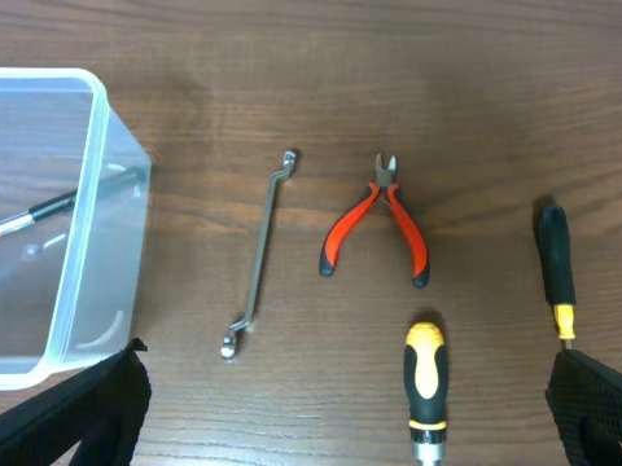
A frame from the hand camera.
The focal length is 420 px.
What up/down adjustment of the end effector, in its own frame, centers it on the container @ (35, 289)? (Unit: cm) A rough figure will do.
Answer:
10 cm down
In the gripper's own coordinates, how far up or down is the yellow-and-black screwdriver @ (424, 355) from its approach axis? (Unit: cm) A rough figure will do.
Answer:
12 cm down
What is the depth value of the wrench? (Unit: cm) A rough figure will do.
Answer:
34 cm
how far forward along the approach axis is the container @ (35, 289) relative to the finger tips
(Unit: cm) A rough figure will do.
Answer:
19 cm
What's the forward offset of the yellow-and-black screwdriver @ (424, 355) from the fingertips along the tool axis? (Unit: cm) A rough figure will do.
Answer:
14 cm
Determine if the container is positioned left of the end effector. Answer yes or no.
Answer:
Yes
